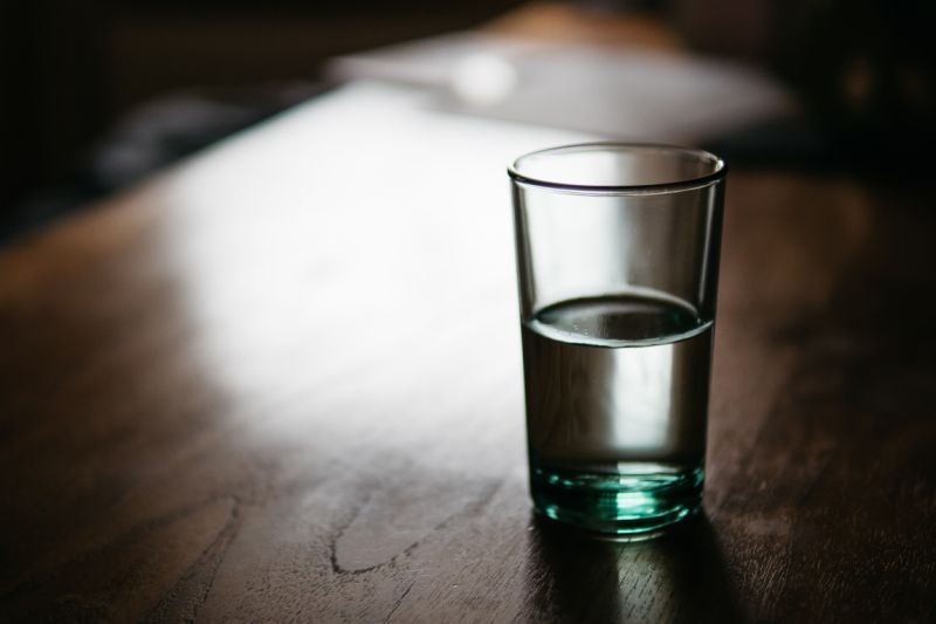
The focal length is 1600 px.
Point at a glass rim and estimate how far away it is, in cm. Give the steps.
Location: (621, 187)
Edge pixels: (507, 169), (727, 166)
Span in the image = √((727 - 507)² + (169 - 166)²) = 220 px
Actual span ≈ 7.3 cm
Distance from the camera = focal length × actual span / span in the image = 1600 × 7.3 / 220 = 53.1 cm
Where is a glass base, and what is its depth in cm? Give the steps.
Location: (618, 499)
Edge pixels: (532, 496), (701, 500)
Span in the image = √((701 - 532)² + (500 - 496)²) = 169 px
Actual span ≈ 5.7 cm
Distance from the camera = focal length × actual span / span in the image = 1600 × 5.7 / 169 = 54.0 cm
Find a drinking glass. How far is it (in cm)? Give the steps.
Location: (617, 329)
Edge pixels: (617, 143), (617, 533)
Span in the image = 533 - 143 = 390 px
Actual span ≈ 13.2 cm
Distance from the camera = focal length × actual span / span in the image = 1600 × 13.2 / 390 = 54.2 cm
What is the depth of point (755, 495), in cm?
57.7
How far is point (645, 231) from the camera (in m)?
0.533
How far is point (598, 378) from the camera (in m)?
0.537
